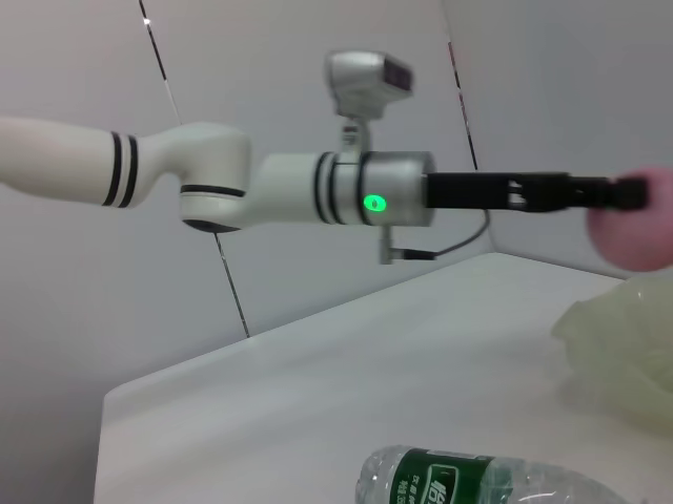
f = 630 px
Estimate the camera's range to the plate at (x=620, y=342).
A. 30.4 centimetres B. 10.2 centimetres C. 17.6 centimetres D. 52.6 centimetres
D.
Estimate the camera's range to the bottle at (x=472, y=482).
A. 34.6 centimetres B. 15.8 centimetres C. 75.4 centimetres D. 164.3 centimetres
A.
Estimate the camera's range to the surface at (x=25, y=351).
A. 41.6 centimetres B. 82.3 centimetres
B.
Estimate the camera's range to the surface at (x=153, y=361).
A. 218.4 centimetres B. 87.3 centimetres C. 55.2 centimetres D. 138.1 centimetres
B.
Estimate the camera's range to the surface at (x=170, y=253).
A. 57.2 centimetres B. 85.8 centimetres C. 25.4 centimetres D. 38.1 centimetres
B.
